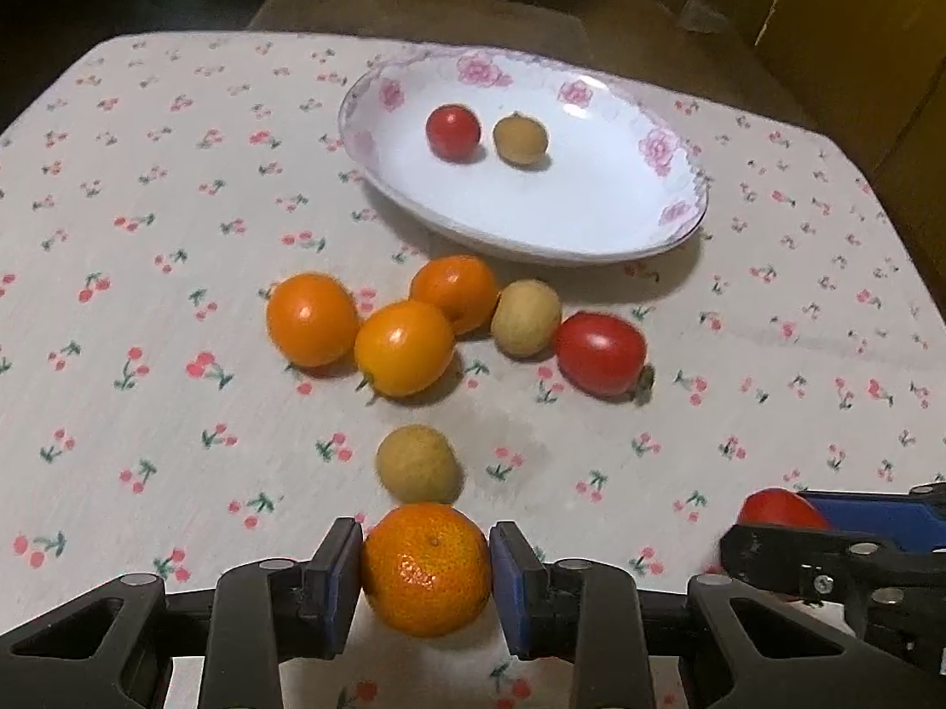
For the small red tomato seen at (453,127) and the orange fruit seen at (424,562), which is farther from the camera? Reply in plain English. As for the small red tomato seen at (453,127) and the orange fruit seen at (424,562), the farther away is the small red tomato.
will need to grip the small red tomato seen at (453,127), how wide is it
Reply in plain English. The small red tomato seen at (453,127) is approximately 3 cm in width.
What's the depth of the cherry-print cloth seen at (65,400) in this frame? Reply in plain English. From the lens, the cherry-print cloth seen at (65,400) is about 21 cm away.
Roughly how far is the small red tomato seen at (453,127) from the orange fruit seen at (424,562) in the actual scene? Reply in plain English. A string stretched from the small red tomato seen at (453,127) to the orange fruit seen at (424,562) would measure 23 cm.
